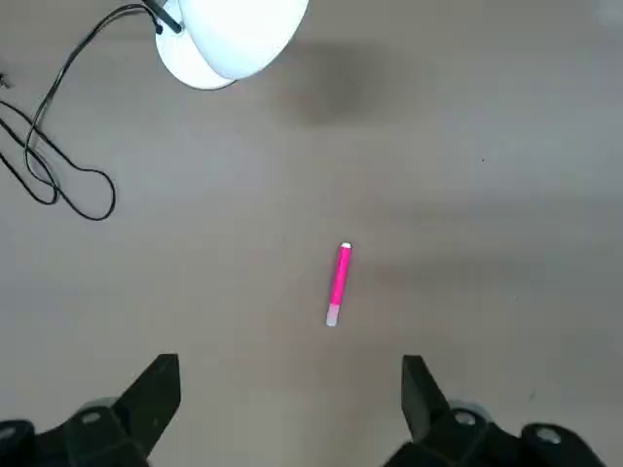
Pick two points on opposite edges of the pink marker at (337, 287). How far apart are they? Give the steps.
Actual size ~ 13.6 cm
Edge pixels: (330, 326), (347, 242)
Size in pixels = sqrt((347 - 330)**2 + (326 - 242)**2) = 86 px
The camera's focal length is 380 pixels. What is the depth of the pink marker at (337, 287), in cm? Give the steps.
Depth = focal length * actual size / size in pixels = 380 * 13.6 / 86 = 60.1 cm
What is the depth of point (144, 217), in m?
0.577
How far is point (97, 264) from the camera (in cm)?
58.7
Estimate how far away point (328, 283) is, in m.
0.592
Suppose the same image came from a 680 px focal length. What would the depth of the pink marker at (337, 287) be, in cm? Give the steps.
Depth = focal length * actual size / size in pixels = 680 * 13.6 / 86 = 107.5 cm
